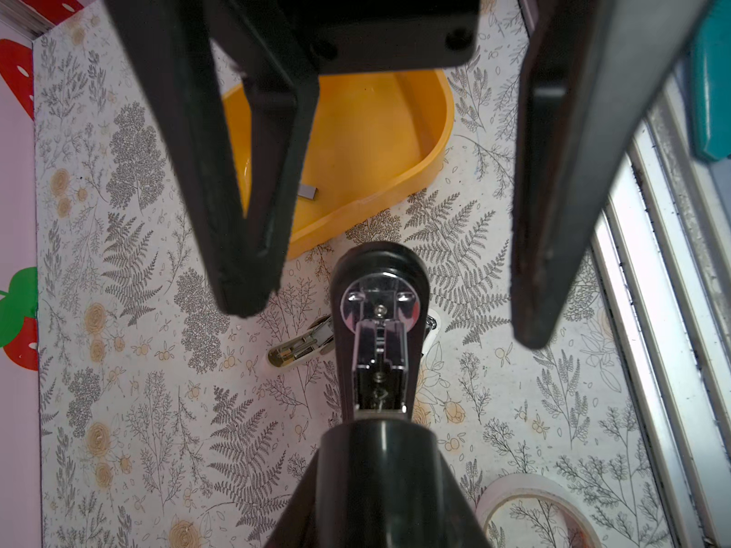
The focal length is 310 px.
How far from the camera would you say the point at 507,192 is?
284 millimetres

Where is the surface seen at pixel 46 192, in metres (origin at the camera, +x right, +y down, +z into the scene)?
(-0.488, -0.116, 0.503)

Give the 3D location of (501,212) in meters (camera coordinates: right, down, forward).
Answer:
(0.129, -0.053, 0.284)

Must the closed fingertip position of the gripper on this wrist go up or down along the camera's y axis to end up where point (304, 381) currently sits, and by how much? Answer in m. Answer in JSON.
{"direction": "down", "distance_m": 0.053}

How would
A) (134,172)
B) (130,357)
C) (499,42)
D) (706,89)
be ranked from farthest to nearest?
(134,172)
(130,357)
(499,42)
(706,89)

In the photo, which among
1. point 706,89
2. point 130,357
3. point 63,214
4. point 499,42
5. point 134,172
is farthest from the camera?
point 63,214

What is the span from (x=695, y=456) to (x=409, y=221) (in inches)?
11.49

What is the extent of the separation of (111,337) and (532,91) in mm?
526

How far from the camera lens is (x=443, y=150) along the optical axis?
9.77 inches

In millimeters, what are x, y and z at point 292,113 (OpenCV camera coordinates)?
(-22, -45, 96)

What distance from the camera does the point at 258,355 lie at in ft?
1.140

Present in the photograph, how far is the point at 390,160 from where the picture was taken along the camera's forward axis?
32.3cm

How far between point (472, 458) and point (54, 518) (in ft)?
1.824

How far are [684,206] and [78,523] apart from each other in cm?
74.1

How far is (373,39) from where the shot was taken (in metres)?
0.091

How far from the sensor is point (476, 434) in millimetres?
266

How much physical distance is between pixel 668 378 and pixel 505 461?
14.3cm

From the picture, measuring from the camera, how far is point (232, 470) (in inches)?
13.38

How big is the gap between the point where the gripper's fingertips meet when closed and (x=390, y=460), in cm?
4.0

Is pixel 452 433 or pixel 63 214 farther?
pixel 63 214

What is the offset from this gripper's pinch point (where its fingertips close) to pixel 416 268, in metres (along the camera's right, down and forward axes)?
(0.014, -0.056, 0.016)

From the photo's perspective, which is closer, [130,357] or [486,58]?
[486,58]

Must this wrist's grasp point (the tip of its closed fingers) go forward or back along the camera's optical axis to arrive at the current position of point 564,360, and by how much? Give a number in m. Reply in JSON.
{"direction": "forward", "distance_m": 0.161}

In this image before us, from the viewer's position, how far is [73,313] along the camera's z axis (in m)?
0.452

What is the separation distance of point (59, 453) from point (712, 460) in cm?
71.9

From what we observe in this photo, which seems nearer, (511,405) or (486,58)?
(511,405)

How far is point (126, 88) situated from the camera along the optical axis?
0.472 metres
